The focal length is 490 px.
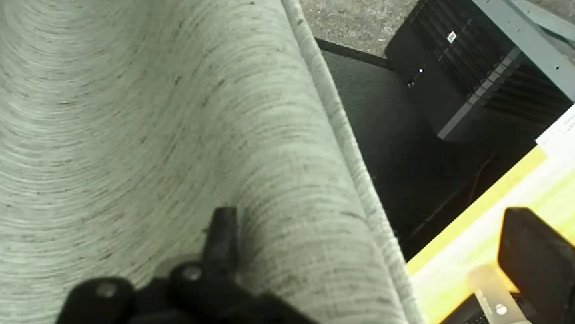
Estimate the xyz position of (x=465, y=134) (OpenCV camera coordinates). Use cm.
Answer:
(51.6, -8.0, 143.9)

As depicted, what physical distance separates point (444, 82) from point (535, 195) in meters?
0.459

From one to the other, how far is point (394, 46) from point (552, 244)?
163.2 centimetres

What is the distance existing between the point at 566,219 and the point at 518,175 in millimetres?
287

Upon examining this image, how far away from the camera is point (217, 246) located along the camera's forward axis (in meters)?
0.130

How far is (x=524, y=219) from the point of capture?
0.481ft

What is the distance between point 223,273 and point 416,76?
60.90 inches

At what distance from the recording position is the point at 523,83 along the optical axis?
1305 millimetres

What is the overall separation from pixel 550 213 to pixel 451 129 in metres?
0.338

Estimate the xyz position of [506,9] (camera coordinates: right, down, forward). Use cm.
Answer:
(53.5, -37.2, 121.3)

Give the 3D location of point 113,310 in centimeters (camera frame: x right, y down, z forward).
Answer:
(-3.6, 3.1, 10.1)

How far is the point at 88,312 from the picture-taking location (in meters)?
0.099

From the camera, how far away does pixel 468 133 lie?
4.730 feet

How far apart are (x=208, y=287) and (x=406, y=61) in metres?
1.600

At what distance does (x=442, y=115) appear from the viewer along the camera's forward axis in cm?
145.6

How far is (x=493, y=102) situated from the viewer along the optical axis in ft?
4.419

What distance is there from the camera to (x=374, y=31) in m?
1.656

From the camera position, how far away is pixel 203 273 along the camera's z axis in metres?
0.116
